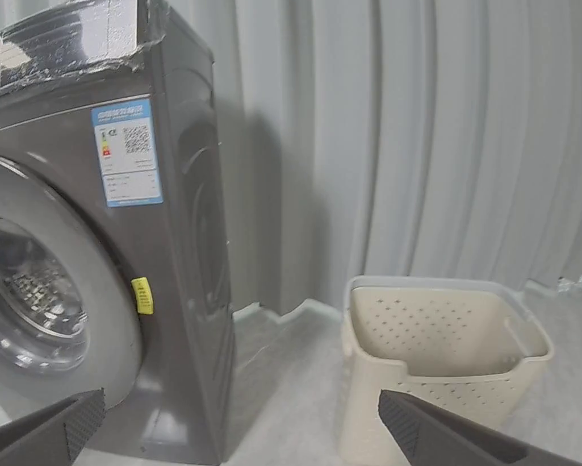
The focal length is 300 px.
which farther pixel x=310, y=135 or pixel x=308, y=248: pixel x=308, y=248
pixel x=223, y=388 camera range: 595 mm
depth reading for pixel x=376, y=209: 997 mm
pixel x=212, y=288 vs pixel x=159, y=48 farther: pixel x=212, y=288
